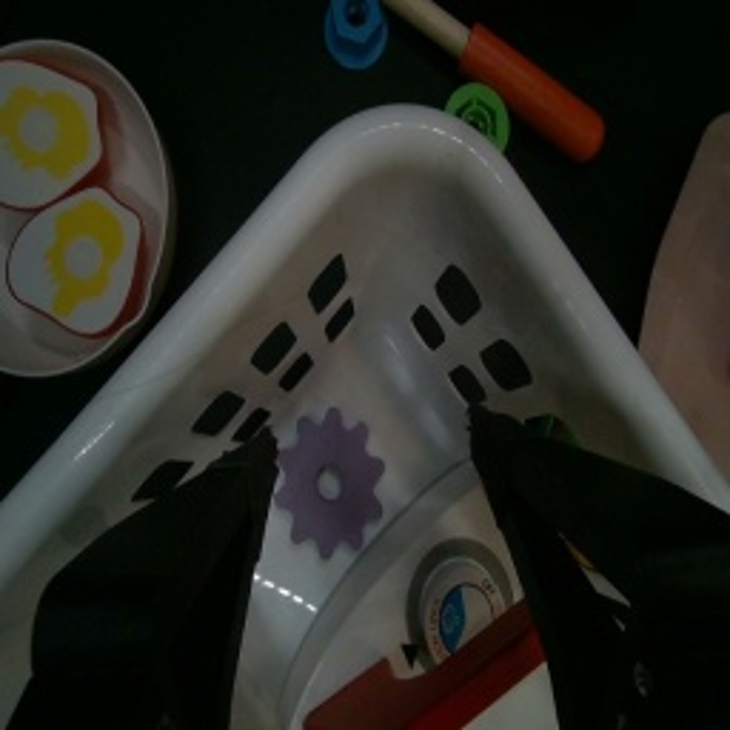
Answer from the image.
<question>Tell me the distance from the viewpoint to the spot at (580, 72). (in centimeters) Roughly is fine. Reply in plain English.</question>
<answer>The range from the camera to the spot at (580, 72) is 29 cm.</answer>
